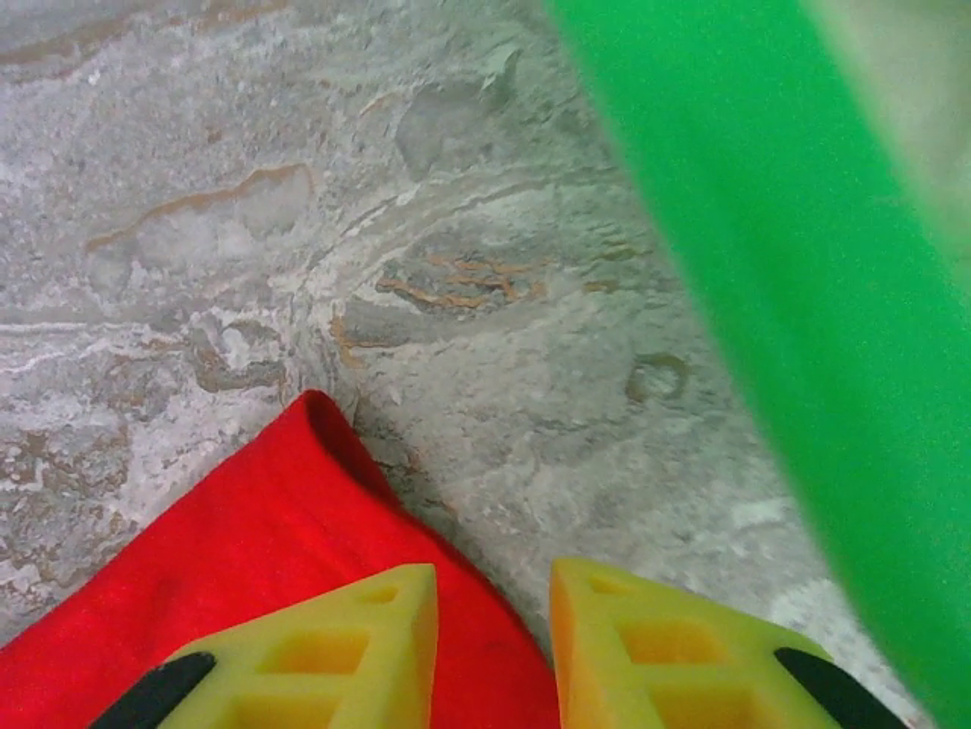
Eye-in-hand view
Compute the lateral displacement of the red cloth at (298, 517) from the center of the fingertips.
[A] 1.7 in left [B] 1.7 in right
A
How far in front of the end effector tip, along its axis, is the red cloth at (298, 517)?
[A] 1.4 in [B] 0.3 in [C] 0.7 in
A
